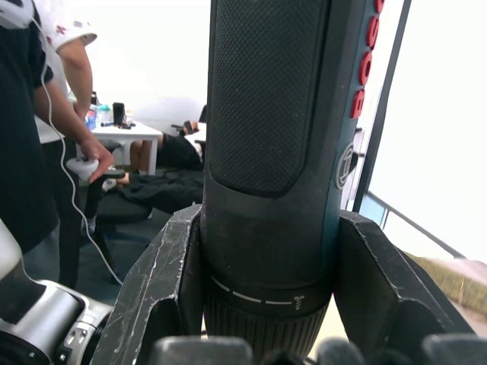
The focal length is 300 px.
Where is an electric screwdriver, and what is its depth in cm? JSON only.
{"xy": [291, 60], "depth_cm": 5.6}
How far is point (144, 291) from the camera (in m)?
0.058
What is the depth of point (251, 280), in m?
0.073
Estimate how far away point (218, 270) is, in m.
0.076
